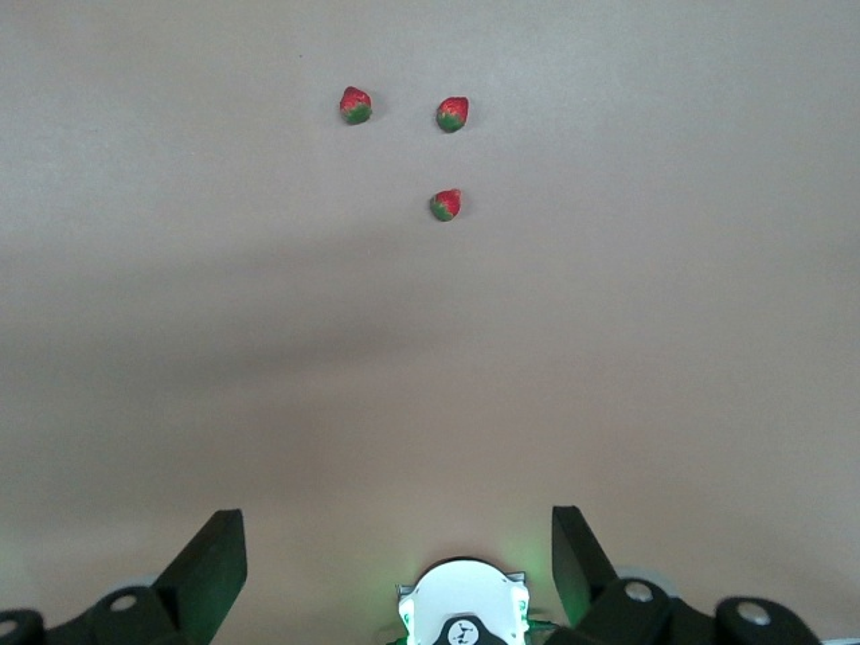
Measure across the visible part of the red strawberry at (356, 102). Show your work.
Actual span ≈ 3.6 cm
Edge pixels: (356, 88), (356, 124)
Span in the image = 124 - 88 = 36 px
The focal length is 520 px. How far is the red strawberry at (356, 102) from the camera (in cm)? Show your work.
Distance from the camera = focal length × actual span / span in the image = 520 × 3.6 / 36 = 52.0 cm
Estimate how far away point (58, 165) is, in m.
0.572
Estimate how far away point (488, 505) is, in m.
0.725
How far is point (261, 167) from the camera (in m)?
0.574
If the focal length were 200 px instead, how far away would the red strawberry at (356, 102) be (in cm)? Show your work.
Distance from the camera = focal length × actual span / span in the image = 200 × 3.6 / 36 = 20.0 cm
